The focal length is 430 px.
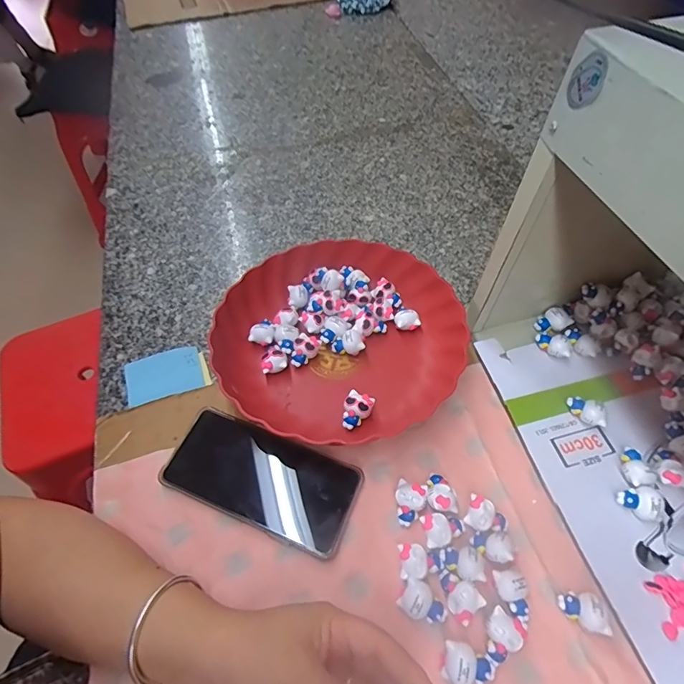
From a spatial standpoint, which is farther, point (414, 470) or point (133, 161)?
point (133, 161)

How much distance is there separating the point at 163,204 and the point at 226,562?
466mm

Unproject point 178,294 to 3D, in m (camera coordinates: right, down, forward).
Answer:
(-0.192, -0.056, 0.499)

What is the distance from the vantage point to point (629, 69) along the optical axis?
20.9 centimetres

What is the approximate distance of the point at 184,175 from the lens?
619 mm

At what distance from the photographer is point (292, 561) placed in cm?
34.3

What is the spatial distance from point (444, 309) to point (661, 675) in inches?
12.63

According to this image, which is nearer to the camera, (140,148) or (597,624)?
(597,624)

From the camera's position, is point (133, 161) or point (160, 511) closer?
point (160, 511)

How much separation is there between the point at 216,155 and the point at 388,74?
0.355 meters

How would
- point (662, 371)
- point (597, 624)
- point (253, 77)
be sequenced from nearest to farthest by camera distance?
point (597, 624) → point (662, 371) → point (253, 77)

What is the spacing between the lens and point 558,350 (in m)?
0.412

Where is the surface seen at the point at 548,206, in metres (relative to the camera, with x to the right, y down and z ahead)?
(0.152, -0.100, 0.314)

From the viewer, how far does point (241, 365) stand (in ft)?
1.385

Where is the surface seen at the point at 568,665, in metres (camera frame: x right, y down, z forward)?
(0.162, 0.231, 0.304)

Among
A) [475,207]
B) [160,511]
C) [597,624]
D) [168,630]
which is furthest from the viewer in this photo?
[475,207]

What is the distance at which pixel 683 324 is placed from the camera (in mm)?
420

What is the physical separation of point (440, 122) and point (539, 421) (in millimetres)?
511

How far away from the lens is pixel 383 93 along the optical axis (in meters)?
0.729

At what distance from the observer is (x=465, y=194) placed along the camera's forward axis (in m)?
0.590

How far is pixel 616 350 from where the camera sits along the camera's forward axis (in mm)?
421

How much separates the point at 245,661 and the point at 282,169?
576mm

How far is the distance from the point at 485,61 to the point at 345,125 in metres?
0.316
